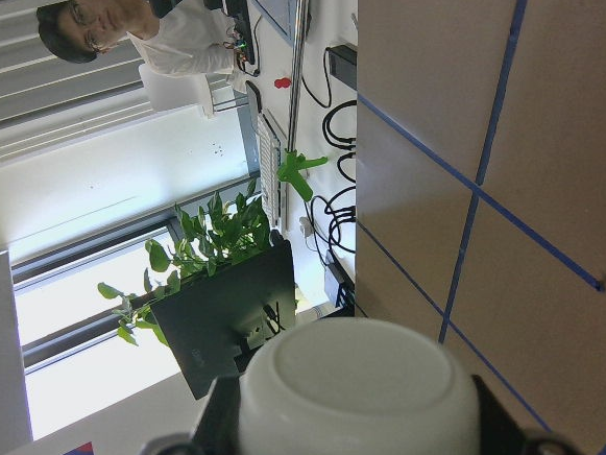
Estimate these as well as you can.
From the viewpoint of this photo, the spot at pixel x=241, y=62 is 1246 mm away.
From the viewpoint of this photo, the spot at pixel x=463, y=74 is 471 mm away.
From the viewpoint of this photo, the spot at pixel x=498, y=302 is 563 mm away.
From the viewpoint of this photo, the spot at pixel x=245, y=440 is 116 mm away.
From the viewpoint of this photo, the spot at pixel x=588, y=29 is 341 mm away.
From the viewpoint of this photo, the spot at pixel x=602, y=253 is 404 mm away.
